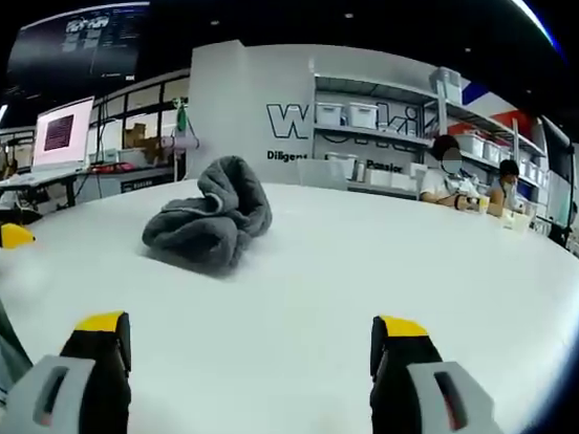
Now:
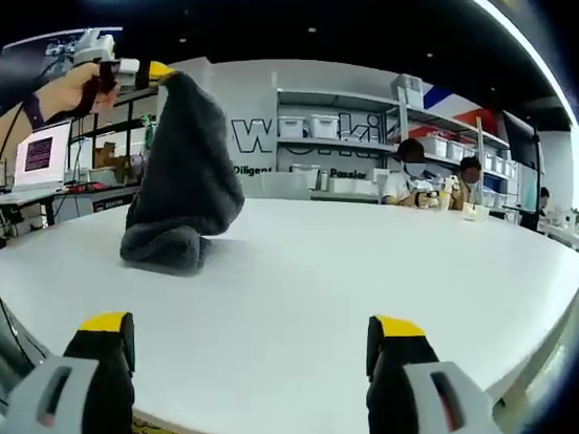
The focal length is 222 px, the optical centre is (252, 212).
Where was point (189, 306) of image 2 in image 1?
[219, 324]
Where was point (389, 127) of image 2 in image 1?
[427, 121]
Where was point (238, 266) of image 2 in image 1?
[281, 268]
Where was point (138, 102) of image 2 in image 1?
[170, 84]
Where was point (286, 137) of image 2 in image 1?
[323, 124]
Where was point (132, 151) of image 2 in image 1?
[163, 133]
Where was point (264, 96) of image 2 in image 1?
[301, 81]
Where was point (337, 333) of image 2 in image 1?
hidden
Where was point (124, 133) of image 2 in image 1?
[155, 115]
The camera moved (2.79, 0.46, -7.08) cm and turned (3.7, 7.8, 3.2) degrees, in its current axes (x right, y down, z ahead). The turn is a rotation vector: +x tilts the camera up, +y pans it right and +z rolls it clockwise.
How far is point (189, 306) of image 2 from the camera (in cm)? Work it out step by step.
Same point in image 1: (219, 324)
Lens distortion: too large to triangulate
Depth ≈ 24.8 cm
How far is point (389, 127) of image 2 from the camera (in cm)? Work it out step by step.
Same point in image 1: (427, 121)
Lens distortion: too large to triangulate
Depth ≈ 248.7 cm
